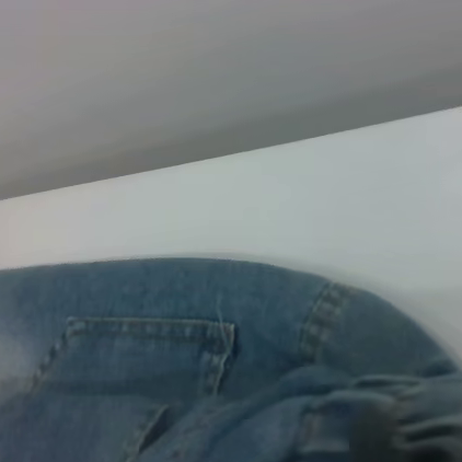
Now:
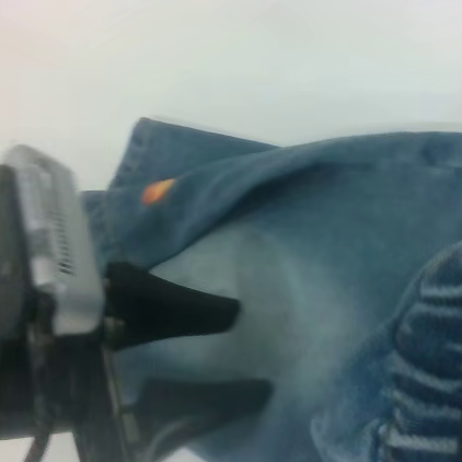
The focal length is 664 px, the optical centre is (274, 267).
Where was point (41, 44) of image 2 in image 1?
out of view
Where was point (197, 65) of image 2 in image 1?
out of view
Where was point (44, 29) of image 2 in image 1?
out of view
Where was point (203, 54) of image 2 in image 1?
out of view
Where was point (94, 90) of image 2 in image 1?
out of view
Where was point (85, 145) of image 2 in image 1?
out of view
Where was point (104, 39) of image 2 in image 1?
out of view
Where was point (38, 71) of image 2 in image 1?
out of view
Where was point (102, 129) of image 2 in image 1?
out of view
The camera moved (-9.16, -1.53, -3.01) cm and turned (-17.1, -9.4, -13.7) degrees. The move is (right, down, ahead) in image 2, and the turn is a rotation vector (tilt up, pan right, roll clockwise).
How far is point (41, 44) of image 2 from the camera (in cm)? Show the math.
Same point in image 1: out of view, so can't triangulate
Estimated depth ≈ 59.1 cm
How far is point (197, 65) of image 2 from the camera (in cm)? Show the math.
Same point in image 1: out of view, so can't triangulate
Estimated depth ≈ 46.8 cm
